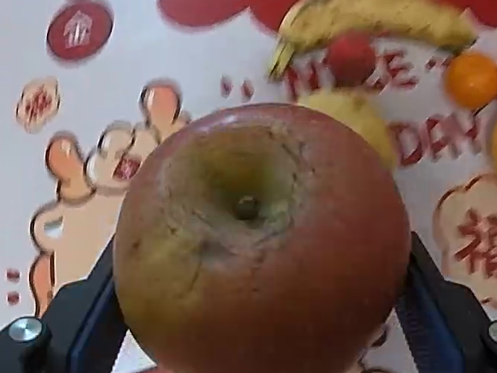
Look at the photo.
Q1. How wide is the small red tomato at (351, 57) from the gripper's point of view?
A1. 3.2 cm

Q2. How far does the small red tomato at (351, 57) lie from the point of view of this shot?
A2. 28.9 cm

Q3. Checking: how far is the apple at (263, 236) from my camera right now?
A3. 7.5 cm

